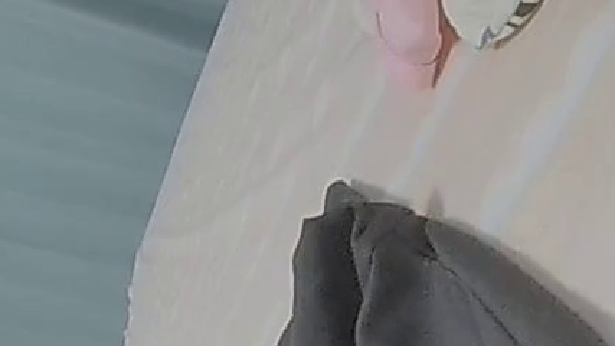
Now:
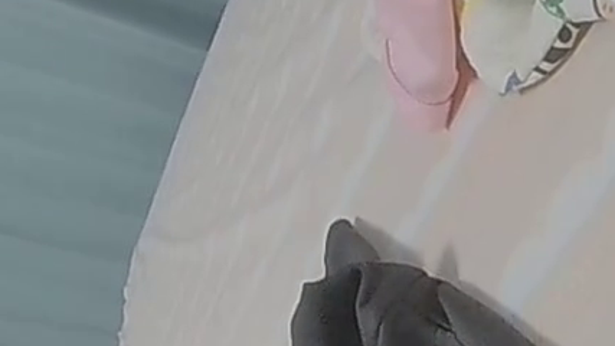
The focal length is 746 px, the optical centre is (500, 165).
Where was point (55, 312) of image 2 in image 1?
[59, 316]
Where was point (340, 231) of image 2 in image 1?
[337, 189]
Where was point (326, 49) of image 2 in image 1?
[322, 34]
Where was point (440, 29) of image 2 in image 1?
out of view
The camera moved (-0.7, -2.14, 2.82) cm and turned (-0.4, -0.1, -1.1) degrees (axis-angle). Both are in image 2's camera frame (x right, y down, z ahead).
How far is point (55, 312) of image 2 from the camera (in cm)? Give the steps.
In image 1: (59, 316)
Lens distortion: too large to triangulate
Estimated depth ≈ 194.5 cm
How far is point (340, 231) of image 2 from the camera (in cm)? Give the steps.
In image 1: (337, 189)
Lens distortion: small
Corrected for the turn = (337, 189) rotated by (0.4, 0.1, 1.1) degrees = (338, 181)
Shift in y = 181 - 231 = -50 px
Pixels from centre = 181 - 165 = 16 px
Depth = (focal length · move down - pixels from centre · move ahead) / shift = (746 · (-2.14) - 16 · 2.82) / (-50) = (-1596.44 - 45.12) / (-50) = -1641.56 / (-50) = 32.8 cm
